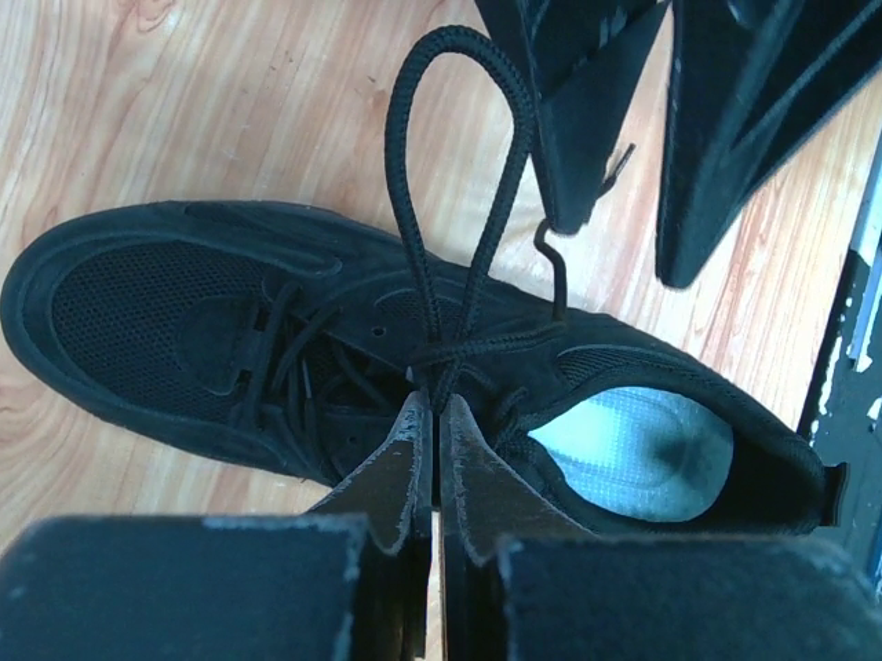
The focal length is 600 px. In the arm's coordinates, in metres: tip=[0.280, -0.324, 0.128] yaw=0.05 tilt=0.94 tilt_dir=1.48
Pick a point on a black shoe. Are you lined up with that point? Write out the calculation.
Black shoe: pixel (207, 317)
Going straight down, the gripper lands at: (385, 384)
Offset right in the picture ~ -0.062 m
Offset up in the picture ~ 0.023 m
Picture right, in the arm's axes = (cos(yaw), sin(yaw)) = (cos(0.05), sin(0.05)) = (0.999, 0.050)
Picture up, in the arm's axes = (-sin(yaw), cos(yaw)) = (-0.050, 0.999)
Move = offset right * picture right + offset up * picture up = -0.062 * (0.999, 0.050) + 0.023 * (-0.050, 0.999) = (-0.063, 0.020) m
New position = tip + move = (0.280, -0.324) + (-0.063, 0.020) = (0.217, -0.304) m
Length of the move = sqrt((-0.063)**2 + 0.020**2) = 0.066 m
Lined up (within 0.02 m)? 0.066 >= 0.02, so no
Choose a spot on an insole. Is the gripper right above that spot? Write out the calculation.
Insole: pixel (637, 446)
Going straight down, the gripper lands at: (385, 384)
Offset right in the picture ~ 0.096 m
Offset up in the picture ~ -0.022 m
Picture right, in the arm's axes = (cos(yaw), sin(yaw)) = (cos(0.05), sin(0.05)) = (0.999, 0.050)
Picture up, in the arm's axes = (-sin(yaw), cos(yaw)) = (-0.050, 0.999)
Move = offset right * picture right + offset up * picture up = 0.096 * (0.999, 0.050) + (-0.022) * (-0.050, 0.999) = (0.097, -0.017) m
New position = tip + move = (0.280, -0.324) + (0.097, -0.017) = (0.377, -0.341) m
Length of the move = sqrt(0.097**2 + (-0.017)**2) = 0.098 m
Lined up (within 0.02 m)? 0.098 >= 0.02, so no
